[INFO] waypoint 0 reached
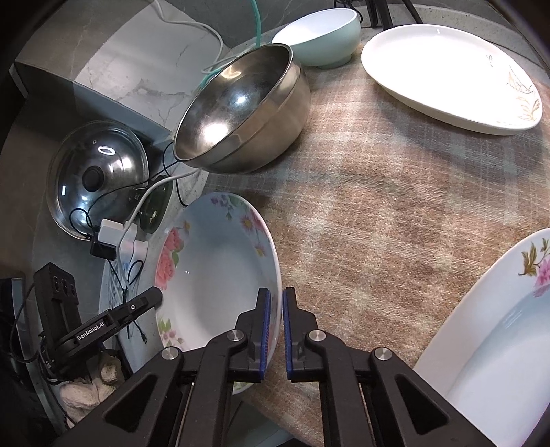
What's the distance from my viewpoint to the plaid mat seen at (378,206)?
Approximately 13.0 cm
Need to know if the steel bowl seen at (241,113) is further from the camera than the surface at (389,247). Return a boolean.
True
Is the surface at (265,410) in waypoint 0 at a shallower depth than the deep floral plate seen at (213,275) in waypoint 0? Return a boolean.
True
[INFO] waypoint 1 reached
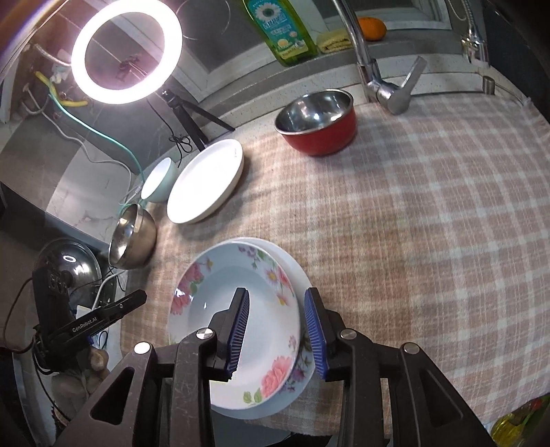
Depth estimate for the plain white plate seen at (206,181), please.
Approximately 38.5 cm
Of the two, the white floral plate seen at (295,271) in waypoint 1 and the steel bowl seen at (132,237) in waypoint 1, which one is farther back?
The steel bowl
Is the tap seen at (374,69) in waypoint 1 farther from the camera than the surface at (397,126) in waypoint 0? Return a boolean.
True
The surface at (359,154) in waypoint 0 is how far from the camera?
Approximately 14.3 cm
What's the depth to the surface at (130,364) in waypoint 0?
Approximately 37.0 cm
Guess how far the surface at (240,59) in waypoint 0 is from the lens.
Approximately 16.6 cm
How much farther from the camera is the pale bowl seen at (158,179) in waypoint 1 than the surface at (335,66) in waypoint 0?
21.9 cm
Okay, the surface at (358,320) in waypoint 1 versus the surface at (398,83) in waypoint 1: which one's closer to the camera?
The surface at (358,320) in waypoint 1
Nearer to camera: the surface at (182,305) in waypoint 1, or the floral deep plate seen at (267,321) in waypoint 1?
The floral deep plate seen at (267,321) in waypoint 1
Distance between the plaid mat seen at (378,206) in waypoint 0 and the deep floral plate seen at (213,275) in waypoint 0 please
Approximately 15.9 cm
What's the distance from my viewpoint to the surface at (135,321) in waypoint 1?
Approximately 34.4 cm
